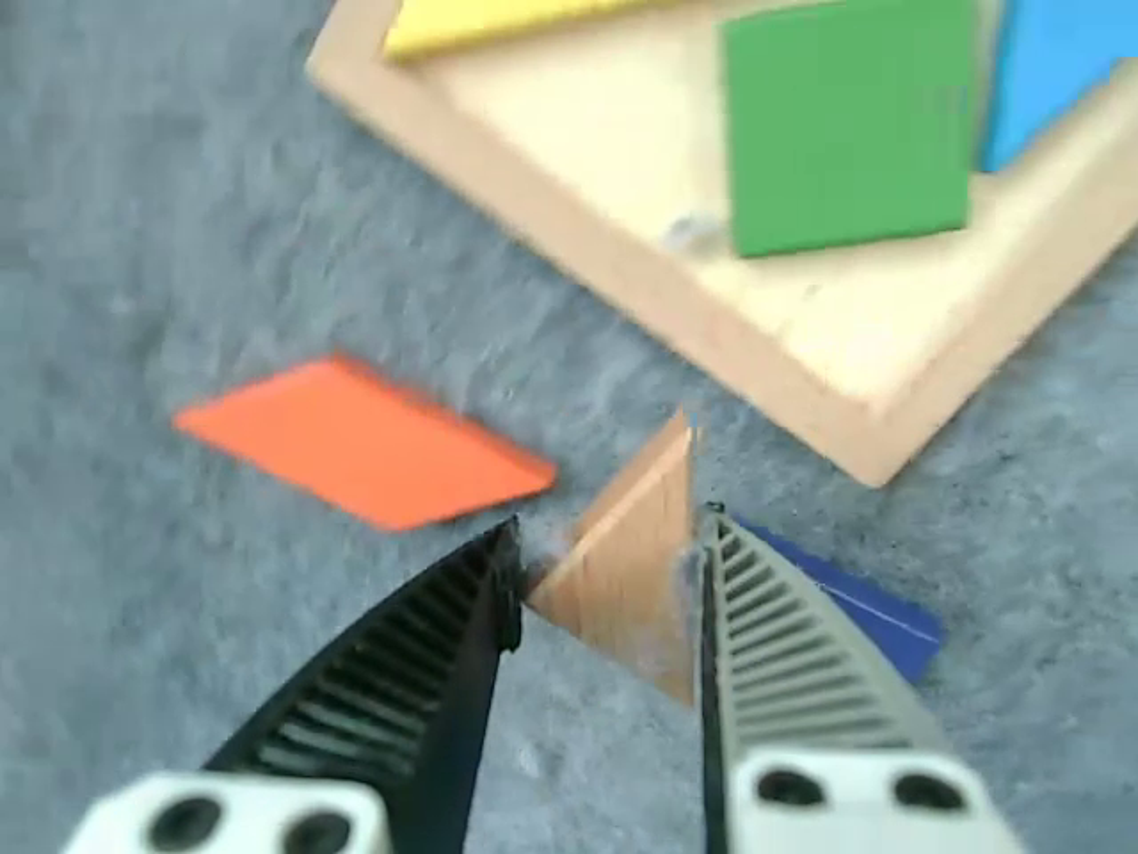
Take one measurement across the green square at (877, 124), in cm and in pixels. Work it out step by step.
True size ≈ 3.5 cm
Edge pixels: (727, 131), (971, 121)
Apparent size = √((971 − 727)² + (131 − 121)²) = 244 px
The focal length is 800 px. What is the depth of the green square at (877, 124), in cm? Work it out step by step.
Distance from the camera = focal length × true size ÷ apparent size = 800 × 3.5 ÷ 244 = 11.5 cm
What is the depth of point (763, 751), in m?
0.080
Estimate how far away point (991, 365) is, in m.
0.133
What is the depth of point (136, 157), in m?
0.150
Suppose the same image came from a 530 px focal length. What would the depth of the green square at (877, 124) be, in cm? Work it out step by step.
Distance from the camera = focal length × true size ÷ apparent size = 530 × 3.5 ÷ 244 = 7.6 cm
